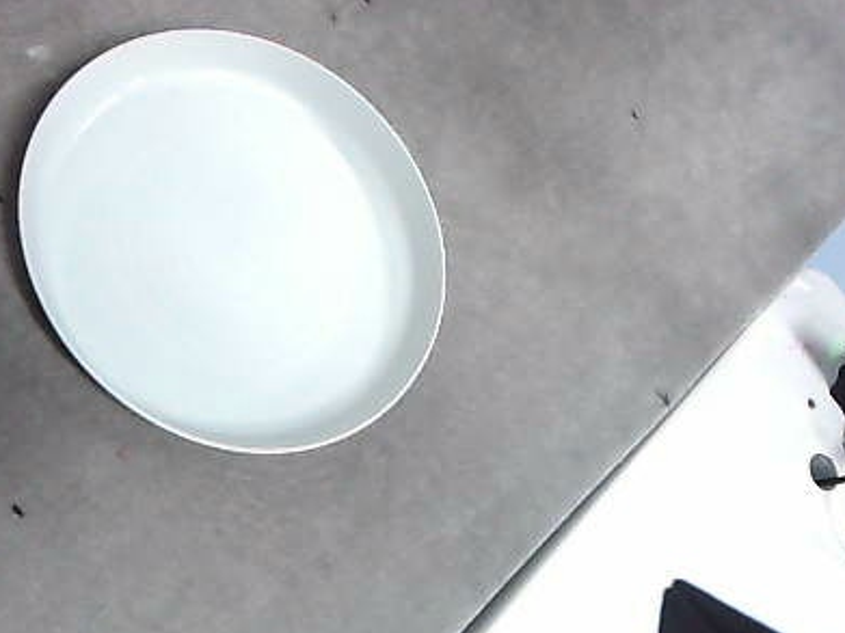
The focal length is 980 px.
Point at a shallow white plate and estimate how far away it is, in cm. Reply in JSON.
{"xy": [234, 245], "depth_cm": 42.1}
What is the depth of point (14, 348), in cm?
37.5
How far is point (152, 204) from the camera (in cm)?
41.0
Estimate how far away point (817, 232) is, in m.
0.584
